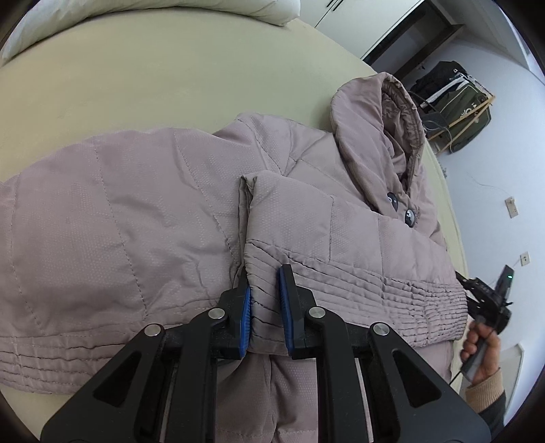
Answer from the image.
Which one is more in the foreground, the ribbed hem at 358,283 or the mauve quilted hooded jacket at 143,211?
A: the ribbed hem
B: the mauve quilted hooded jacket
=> B
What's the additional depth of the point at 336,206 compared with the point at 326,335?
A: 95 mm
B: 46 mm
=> A
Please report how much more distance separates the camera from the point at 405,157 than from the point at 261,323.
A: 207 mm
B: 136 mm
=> A
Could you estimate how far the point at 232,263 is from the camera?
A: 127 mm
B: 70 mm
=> A
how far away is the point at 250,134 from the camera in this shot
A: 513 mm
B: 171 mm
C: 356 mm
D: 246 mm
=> B
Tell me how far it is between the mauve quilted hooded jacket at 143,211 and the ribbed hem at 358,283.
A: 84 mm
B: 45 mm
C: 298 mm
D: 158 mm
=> D
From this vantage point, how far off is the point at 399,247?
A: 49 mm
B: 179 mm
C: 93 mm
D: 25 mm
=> B
